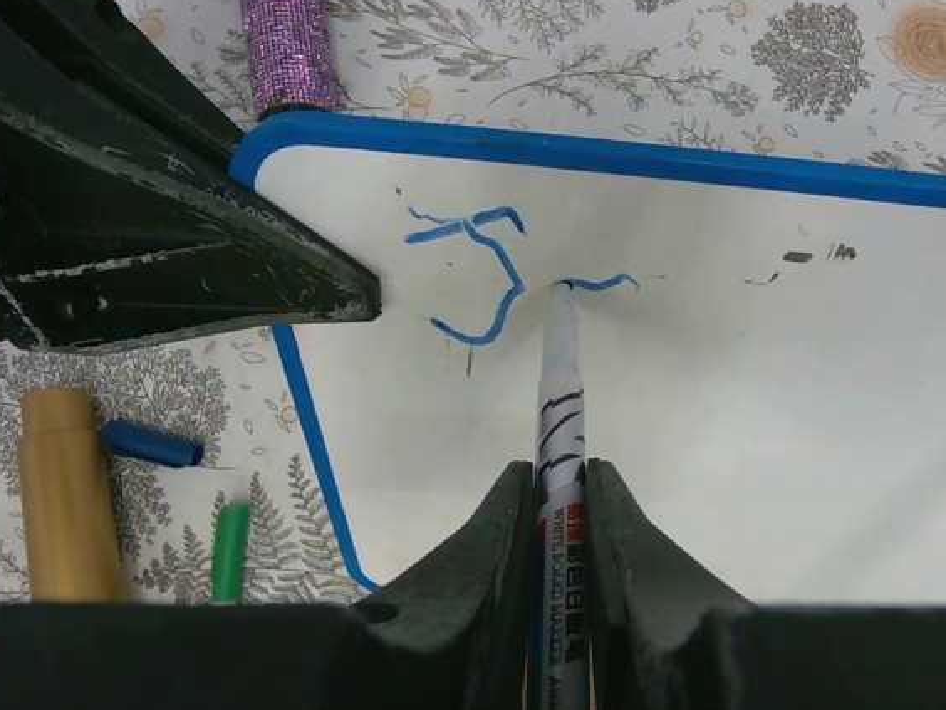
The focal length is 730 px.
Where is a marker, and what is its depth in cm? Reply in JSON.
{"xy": [559, 683], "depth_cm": 10.6}
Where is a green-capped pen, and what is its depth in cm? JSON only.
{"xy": [233, 522], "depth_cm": 31.8}
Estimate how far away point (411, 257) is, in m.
0.17
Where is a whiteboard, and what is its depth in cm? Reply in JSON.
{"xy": [925, 398], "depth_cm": 19.3}
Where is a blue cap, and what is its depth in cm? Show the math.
Position in the image: (129, 440)
Opposite edges: (100, 433), (201, 458)
Span in pixels = sqrt((201 - 100)^2 + (458 - 433)^2) = 104 px
Real span: about 4.6 cm
Depth = focal length * real span / span in pixels = 730 * 4.6 / 104 = 32.3 cm
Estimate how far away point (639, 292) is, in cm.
17.7
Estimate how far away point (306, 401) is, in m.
0.21
